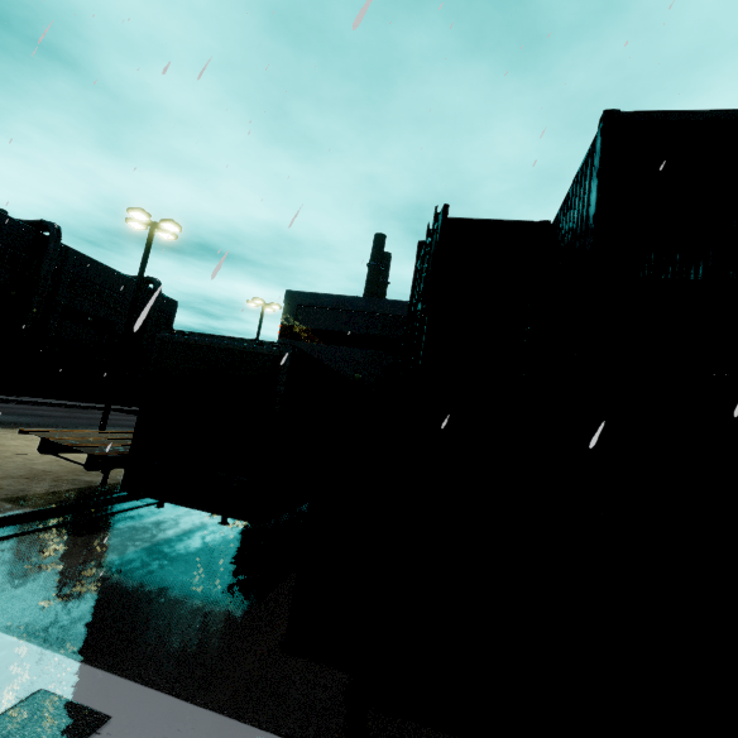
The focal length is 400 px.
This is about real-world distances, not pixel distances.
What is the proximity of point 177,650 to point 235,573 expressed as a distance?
2.48 meters

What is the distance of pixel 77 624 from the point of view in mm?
4952

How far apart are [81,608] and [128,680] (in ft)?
5.78

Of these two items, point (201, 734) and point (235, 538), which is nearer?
point (201, 734)

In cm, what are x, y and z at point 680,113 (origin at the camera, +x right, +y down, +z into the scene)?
(447, -372, 594)

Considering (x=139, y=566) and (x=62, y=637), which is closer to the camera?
(x=62, y=637)

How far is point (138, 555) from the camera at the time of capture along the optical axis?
23.9ft

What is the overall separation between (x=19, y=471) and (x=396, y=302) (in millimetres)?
20493

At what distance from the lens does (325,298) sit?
27235mm

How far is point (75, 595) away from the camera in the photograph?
18.3ft

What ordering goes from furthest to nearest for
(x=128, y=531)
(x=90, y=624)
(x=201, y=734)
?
(x=128, y=531) → (x=90, y=624) → (x=201, y=734)

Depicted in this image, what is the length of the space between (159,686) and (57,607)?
2223mm

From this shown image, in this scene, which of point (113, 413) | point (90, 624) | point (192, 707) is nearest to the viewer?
point (192, 707)

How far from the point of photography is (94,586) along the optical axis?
19.4 ft

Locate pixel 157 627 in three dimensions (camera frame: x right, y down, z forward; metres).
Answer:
(-2.77, 3.33, 5.21)

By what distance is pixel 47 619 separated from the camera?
494 cm

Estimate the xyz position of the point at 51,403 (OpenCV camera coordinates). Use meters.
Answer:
(-27.90, 2.92, 34.45)

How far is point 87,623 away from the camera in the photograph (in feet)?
16.5

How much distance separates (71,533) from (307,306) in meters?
21.3

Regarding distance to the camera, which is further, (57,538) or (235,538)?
(235,538)

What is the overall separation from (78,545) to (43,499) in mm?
2244

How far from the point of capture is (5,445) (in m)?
13.5

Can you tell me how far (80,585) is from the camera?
5.88 metres
